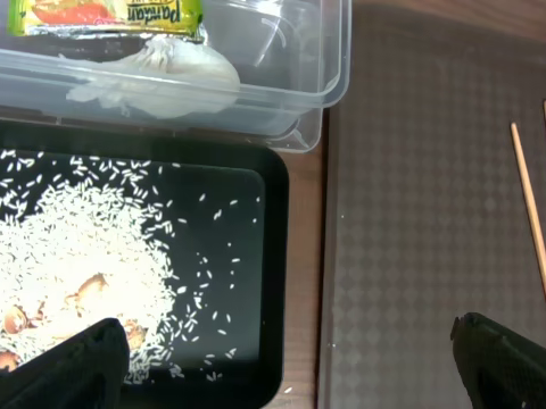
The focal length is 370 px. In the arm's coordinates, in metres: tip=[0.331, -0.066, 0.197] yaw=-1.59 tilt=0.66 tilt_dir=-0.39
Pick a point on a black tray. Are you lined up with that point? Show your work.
Black tray: at (224, 170)
Spot straight below the gripper: (215, 285)
Gap right in the image: about 0.004 m
Gap up in the image: about 0.092 m
Image right, in the arm's axes = (cos(yaw), sin(yaw)) = (cos(-1.59), sin(-1.59)) = (-0.019, -1.000)
Image up, in the arm's axes = (-sin(yaw), cos(yaw)) = (1.000, -0.019)
Move = gap right * image right + gap up * image up = 0.004 * (-0.019, -1.000) + 0.092 * (1.000, -0.019) = (0.092, -0.006) m
New position = tip + move = (0.331, -0.066) + (0.092, -0.006) = (0.423, -0.072) m
Distance to move = sqrt(0.092^2 + (-0.006)^2) = 0.092 m
Lined up (within 0.02 m)? 0.092 >= 0.02, so no
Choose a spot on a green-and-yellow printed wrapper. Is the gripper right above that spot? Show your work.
Green-and-yellow printed wrapper: at (63, 17)
Spot straight below the gripper: (215, 285)
Gap right in the image: about -0.118 m
Gap up in the image: about 0.193 m
Image right, in the arm's axes = (cos(yaw), sin(yaw)) = (cos(-1.59), sin(-1.59)) = (-0.019, -1.000)
Image up, in the arm's axes = (-sin(yaw), cos(yaw)) = (1.000, -0.019)
Move = gap right * image right + gap up * image up = -0.118 * (-0.019, -1.000) + 0.193 * (1.000, -0.019) = (0.195, 0.114) m
New position = tip + move = (0.331, -0.066) + (0.195, 0.114) = (0.526, 0.048) m
Distance to move = sqrt(0.195^2 + 0.114^2) = 0.226 m
Lined up (within 0.02 m)? 0.226 >= 0.02, so no
